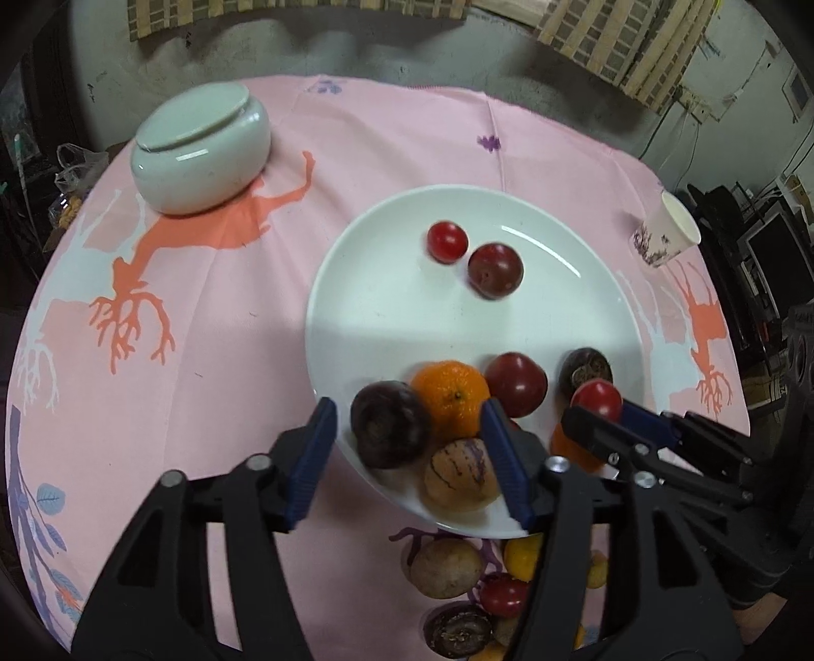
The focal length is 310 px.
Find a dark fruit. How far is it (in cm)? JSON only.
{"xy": [391, 423], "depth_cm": 12.1}
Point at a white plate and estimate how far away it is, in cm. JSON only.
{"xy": [388, 310], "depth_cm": 20.7}
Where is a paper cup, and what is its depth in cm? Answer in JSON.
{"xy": [668, 228], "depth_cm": 24.1}
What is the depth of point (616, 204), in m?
0.332
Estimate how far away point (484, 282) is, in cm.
21.1
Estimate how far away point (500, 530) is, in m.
0.134
